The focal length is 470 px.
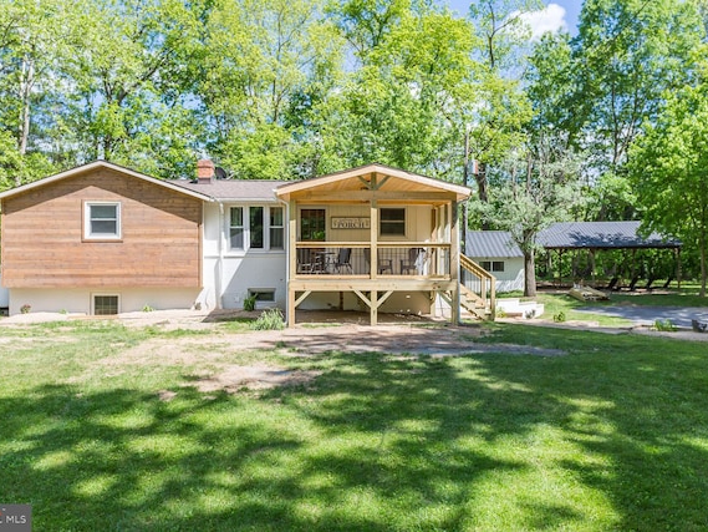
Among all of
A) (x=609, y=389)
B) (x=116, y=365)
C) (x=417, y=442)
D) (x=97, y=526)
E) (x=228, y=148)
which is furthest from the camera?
(x=228, y=148)

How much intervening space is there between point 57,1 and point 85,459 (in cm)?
2565

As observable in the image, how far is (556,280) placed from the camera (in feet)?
101

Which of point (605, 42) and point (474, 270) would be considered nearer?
point (474, 270)

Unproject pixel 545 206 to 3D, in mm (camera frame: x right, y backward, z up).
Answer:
(8526, -21123, 2659)

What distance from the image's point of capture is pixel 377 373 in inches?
277

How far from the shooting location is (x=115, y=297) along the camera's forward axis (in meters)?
14.9

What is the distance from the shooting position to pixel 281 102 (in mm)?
29701

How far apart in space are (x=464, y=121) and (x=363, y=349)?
23.3m

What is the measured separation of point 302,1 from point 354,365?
28.1 metres

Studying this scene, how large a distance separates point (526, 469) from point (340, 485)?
159 cm

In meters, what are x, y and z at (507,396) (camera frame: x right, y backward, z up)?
(1.91, -5.90, -1.63)

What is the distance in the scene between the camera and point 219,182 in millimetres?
17188

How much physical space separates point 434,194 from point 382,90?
14.8 m

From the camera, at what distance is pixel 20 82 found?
22.4 metres

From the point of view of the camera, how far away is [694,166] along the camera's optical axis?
20.3m

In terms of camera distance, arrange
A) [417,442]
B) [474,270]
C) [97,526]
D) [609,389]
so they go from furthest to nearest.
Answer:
[474,270], [609,389], [417,442], [97,526]

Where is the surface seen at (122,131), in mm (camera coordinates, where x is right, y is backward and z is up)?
(-12485, -25050, 7244)

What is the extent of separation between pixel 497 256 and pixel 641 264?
12.2 metres

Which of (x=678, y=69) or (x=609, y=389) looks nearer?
(x=609, y=389)

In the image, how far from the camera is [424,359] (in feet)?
26.1

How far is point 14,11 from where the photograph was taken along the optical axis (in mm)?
19153

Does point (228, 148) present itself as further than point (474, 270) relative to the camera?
Yes
